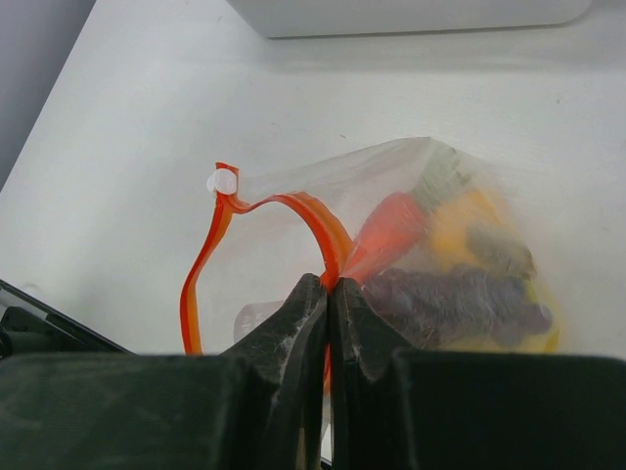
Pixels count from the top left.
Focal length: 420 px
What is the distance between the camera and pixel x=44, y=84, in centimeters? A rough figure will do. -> 70 centimetres
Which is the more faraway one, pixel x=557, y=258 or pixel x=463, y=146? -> pixel x=463, y=146
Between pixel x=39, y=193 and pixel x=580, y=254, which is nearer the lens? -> pixel x=580, y=254
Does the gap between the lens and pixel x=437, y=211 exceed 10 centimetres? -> yes
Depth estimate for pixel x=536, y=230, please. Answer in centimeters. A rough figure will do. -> 36 centimetres
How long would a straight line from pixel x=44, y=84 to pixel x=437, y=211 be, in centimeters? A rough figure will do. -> 67 centimetres
